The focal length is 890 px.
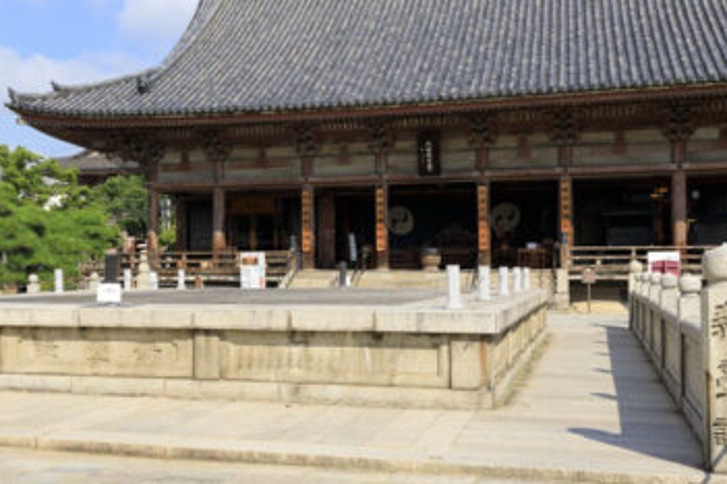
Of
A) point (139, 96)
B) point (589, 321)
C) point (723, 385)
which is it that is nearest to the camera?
point (723, 385)

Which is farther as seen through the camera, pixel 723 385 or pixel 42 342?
pixel 42 342

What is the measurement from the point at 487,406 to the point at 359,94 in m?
18.1

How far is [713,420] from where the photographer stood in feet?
24.3

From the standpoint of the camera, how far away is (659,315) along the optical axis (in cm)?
1333

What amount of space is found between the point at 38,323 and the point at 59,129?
1904cm

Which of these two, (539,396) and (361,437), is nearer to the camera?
(361,437)

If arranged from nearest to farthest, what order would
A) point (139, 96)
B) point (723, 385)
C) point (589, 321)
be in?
point (723, 385)
point (589, 321)
point (139, 96)

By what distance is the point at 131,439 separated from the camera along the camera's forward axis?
7.90 metres

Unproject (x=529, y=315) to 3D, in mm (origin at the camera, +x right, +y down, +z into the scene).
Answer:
(2770, 1260, 16150)

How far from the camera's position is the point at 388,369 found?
1032 cm

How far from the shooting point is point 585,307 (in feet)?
86.4

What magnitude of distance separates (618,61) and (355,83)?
750 cm

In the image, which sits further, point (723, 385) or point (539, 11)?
point (539, 11)

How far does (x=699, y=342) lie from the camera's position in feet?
28.0

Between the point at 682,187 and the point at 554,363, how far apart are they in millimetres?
13296

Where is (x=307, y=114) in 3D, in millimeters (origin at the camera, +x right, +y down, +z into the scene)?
(-1728, -3782, 26379)

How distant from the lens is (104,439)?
7893 mm

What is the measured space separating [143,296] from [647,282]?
9.87m

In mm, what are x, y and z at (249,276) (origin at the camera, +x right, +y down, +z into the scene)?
(-2694, 791, 20571)

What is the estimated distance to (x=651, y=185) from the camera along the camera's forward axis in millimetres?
30082

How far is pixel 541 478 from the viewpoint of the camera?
24.3 ft

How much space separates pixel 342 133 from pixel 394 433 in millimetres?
19998
